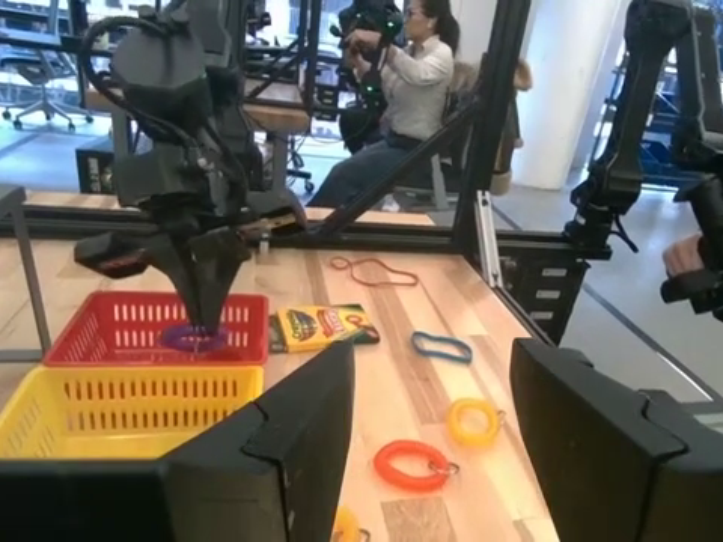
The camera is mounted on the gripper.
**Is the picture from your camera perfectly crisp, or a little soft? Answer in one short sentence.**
The picture is a little soft, with fine details somewhat blurred.

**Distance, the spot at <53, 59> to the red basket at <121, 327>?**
160.9 inches.

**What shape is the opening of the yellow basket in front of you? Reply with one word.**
Rectangular

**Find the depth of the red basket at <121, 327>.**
17.9 inches.

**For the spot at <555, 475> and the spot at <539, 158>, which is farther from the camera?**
The spot at <539, 158>.

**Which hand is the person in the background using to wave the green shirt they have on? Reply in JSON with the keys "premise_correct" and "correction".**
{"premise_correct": false, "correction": "The person is wearing a light, whitish shirt, not a green one, and is holding dark equipment rather than waving a shirt."}

